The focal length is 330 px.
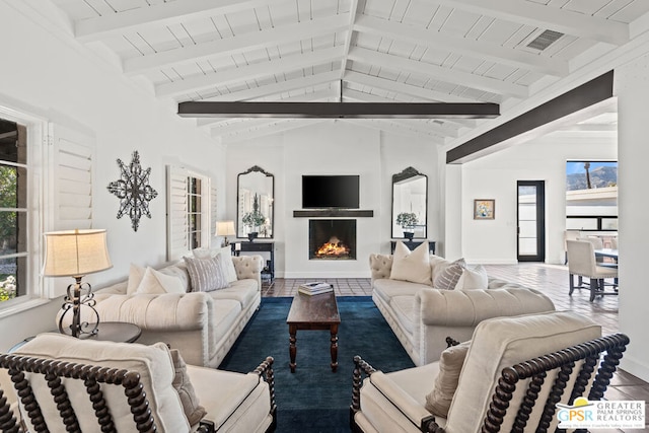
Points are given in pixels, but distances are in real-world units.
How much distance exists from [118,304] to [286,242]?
14.9 ft

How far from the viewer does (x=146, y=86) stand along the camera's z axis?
368 centimetres

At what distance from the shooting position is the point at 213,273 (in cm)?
379

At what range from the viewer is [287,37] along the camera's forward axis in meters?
3.26

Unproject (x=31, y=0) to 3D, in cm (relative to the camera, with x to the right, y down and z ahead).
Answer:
(-190, -140, 214)

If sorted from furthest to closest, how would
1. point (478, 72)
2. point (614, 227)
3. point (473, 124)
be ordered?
point (614, 227), point (473, 124), point (478, 72)

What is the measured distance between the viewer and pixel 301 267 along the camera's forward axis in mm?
6855

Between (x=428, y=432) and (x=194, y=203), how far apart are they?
4.97 m

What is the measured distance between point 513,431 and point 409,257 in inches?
129

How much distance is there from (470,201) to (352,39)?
598 centimetres

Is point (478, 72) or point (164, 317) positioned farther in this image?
point (478, 72)

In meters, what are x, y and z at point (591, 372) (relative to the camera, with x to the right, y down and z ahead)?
(0.98, 0.57, 1.21)

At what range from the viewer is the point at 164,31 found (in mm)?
2971

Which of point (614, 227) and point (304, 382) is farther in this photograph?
point (614, 227)

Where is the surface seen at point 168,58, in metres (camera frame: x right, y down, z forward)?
(-1.52, -1.54, 3.20)

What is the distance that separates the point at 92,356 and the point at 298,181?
5955 millimetres

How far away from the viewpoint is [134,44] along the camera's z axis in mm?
3031

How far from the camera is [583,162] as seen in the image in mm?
8391

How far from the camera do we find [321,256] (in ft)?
22.8

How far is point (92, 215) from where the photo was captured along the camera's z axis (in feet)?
9.20

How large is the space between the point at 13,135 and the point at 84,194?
64 centimetres

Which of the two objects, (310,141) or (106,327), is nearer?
(106,327)

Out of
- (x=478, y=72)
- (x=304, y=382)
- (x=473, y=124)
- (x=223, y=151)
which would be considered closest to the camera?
(x=304, y=382)
